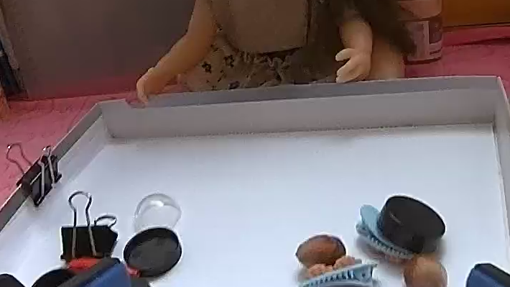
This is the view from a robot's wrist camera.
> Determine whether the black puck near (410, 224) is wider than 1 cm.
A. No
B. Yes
B
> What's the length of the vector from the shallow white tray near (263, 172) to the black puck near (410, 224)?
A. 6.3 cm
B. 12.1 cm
B
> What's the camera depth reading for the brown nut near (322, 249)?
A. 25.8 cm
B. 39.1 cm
A
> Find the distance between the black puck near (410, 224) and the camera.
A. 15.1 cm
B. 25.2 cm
B
